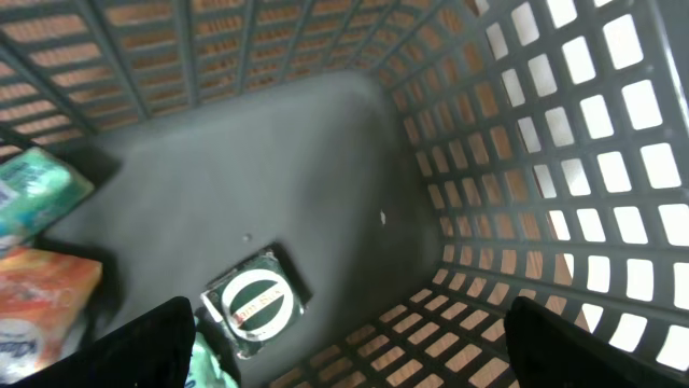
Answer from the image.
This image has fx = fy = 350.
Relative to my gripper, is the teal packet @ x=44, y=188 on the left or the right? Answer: left
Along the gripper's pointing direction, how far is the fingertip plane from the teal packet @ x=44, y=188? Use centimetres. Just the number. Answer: 11.8
